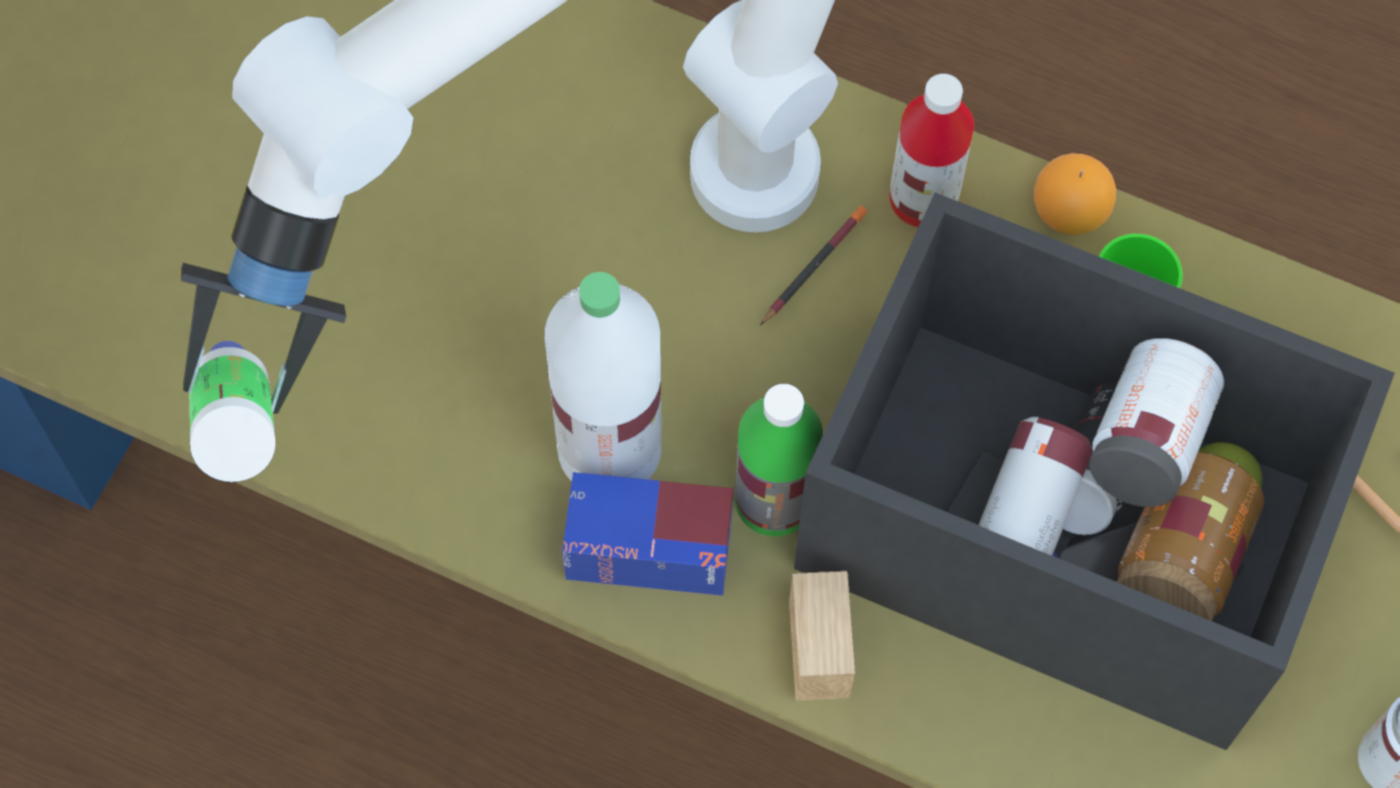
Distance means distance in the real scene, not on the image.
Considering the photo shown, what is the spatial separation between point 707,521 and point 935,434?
0.230 meters

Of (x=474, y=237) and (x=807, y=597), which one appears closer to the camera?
(x=807, y=597)

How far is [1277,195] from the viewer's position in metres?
3.314

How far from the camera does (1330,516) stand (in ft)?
6.355

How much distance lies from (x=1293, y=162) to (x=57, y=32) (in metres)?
1.670

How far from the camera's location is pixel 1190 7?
11.230 feet

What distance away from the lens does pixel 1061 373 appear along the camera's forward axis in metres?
2.196

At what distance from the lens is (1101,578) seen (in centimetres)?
191.6

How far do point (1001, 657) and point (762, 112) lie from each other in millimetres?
486

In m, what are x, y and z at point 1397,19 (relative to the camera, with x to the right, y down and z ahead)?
(0.921, -0.494, 3.418)

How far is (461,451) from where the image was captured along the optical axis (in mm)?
2188

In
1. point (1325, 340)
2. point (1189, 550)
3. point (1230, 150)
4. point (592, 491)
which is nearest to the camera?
point (1189, 550)

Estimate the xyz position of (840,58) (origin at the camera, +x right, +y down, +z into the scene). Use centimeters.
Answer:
(18.4, -43.9, 338.8)

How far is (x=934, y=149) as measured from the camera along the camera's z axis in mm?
2148

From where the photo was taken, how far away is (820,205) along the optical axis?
89.85 inches

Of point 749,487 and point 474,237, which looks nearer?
point 749,487

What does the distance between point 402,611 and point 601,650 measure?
0.796ft
